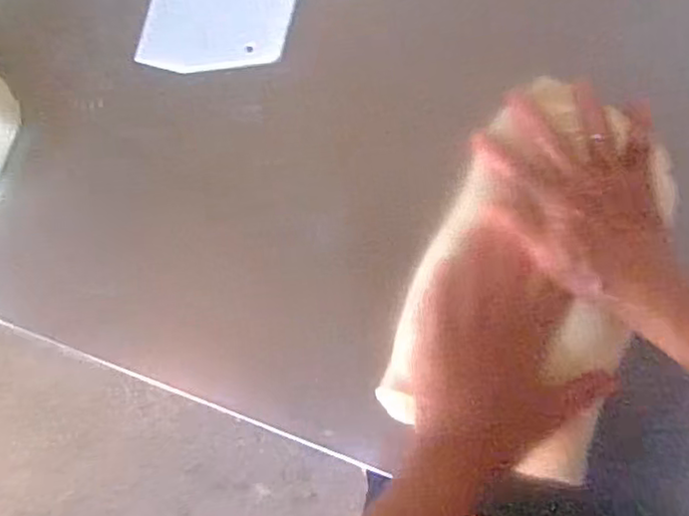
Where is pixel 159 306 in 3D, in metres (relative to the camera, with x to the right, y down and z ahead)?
(-0.187, 0.046, 0.668)

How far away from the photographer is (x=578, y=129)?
0.48m

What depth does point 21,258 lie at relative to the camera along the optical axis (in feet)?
2.00

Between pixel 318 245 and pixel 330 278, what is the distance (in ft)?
0.14

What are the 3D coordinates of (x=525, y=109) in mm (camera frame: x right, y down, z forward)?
(143, -119, 494)

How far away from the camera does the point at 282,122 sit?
654 millimetres

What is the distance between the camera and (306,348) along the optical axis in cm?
72.1

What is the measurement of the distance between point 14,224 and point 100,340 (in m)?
0.15

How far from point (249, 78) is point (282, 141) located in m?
0.07

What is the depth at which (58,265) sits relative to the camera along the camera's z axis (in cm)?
62.3

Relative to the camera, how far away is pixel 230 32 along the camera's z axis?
542 mm

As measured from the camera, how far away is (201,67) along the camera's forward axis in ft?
1.80

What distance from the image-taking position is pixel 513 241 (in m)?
0.49

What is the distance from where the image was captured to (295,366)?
2.394 ft

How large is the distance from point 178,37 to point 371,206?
27.0cm

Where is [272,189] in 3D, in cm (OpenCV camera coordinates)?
(-7.5, -7.5, 67.7)

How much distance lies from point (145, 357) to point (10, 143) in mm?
248
